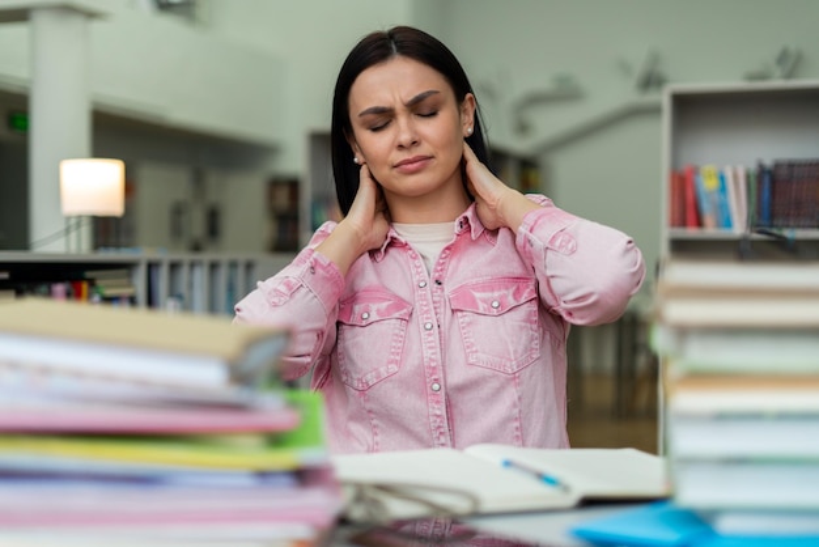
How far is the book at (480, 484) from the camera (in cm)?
97.9
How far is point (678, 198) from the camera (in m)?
4.645
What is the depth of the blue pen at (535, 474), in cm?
101.5
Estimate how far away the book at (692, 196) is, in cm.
462.9
